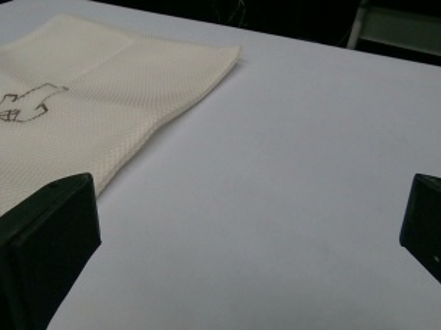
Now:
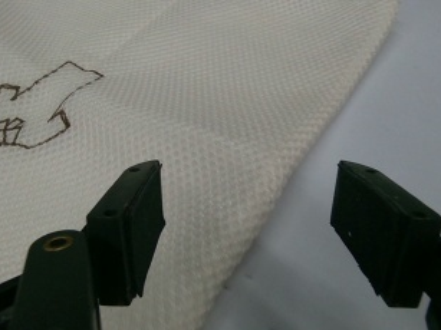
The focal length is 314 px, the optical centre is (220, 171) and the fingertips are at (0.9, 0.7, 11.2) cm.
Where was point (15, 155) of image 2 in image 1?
[14, 125]
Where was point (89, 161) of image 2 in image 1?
[58, 125]
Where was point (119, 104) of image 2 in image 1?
[77, 100]
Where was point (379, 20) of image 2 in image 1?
[229, 58]
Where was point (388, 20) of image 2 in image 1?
[233, 58]
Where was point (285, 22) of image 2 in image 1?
[178, 60]
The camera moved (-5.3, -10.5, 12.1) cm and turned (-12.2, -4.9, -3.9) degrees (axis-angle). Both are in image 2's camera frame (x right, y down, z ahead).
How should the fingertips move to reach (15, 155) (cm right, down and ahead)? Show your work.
Match in image 1: (14, 125)
Lens distortion: small
Without the rotation = (14, 125) rotated by (12.2, 4.9, 3.9) degrees = (46, 44)
Parallax in y = 44 - 155 = -111 px
Pixels from centre = 44 - 171 = -127 px
Depth = (focal length * move down - pixels from centre * move ahead) / parallax = (314 * (-10.5) - (-127) * 12.1) / (-111) = (-3297 - (-1536.7)) / (-111) = -1760.3 / (-111) = 15.9 cm
Right of the camera = (x - centre x) * depth / focal length = (15 - 220) * 15.9 / 314 = -10.4 cm
Down from the camera = (y - centre y) * depth / focal length = (155 - 171) * 15.9 / 314 = -0.8 cm
Offset = (right, down, depth) - fingertips = (-10.4, -0.8, 15.9) - (0.9, 0.7, 11.2) = (-11.3, -1.5, 4.7) cm
Between the fingers? no
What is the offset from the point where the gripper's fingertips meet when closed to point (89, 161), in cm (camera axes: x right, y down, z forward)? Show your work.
Match in image 1: (58, 125)
Lens distortion: small
Without the rotation = (58, 125) rotated by (12.2, 4.9, 3.9) degrees = (88, 46)
Parallax in y = 46 - 161 = -115 px
Pixels from centre = 46 - 171 = -125 px
Depth = (focal length * move down - pixels from centre * move ahead) / parallax = (314 * (-10.5) - (-125) * 12.1) / (-115) = (-3297 - (-1512.5)) / (-115) = -1784.5 / (-115) = 15.5 cm
Right of the camera = (x - centre x) * depth / focal length = (89 - 220) * 15.5 / 314 = -6.5 cm
Down from the camera = (y - centre y) * depth / focal length = (161 - 171) * 15.5 / 314 = -0.5 cm
Offset = (right, down, depth) - fingertips = (-6.5, -0.5, 15.5) - (0.9, 0.7, 11.2) = (-7.4, -1.2, 4.3) cm
Between the fingers? no
